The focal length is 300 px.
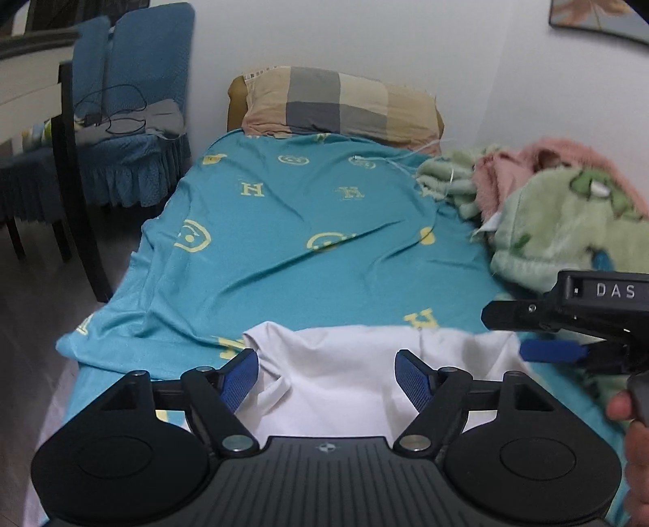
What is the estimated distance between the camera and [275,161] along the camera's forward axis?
0.636m

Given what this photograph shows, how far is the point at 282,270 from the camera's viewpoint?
35.6cm

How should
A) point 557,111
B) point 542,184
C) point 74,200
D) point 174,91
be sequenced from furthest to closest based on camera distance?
1. point 174,91
2. point 557,111
3. point 74,200
4. point 542,184

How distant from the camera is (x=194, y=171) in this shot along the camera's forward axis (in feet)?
1.956

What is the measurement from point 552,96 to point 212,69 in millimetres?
1313

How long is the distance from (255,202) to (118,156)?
60.3cm

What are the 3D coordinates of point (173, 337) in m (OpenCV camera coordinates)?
(-0.143, 0.050, 0.252)

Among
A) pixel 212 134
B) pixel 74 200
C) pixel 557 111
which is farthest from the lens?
pixel 212 134

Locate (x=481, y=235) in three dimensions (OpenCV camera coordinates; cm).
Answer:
(31.0, -9.6, 54.7)

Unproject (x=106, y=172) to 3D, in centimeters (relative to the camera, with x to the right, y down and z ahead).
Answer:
(-70.3, -35.0, 72.2)

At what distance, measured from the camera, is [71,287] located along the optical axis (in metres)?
0.748

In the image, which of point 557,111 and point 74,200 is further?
point 557,111

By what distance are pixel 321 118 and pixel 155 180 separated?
55.7 cm

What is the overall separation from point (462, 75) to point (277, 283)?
4.261 feet

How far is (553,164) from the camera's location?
1.512ft

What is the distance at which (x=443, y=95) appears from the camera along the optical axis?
1.056m

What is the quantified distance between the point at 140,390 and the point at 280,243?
13.08 inches

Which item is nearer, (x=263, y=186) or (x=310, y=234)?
(x=310, y=234)

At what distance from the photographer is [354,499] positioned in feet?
0.146

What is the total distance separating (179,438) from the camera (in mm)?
57

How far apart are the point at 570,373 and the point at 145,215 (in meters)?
1.421

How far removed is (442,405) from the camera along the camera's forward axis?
3.01 inches

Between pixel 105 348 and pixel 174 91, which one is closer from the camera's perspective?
pixel 105 348
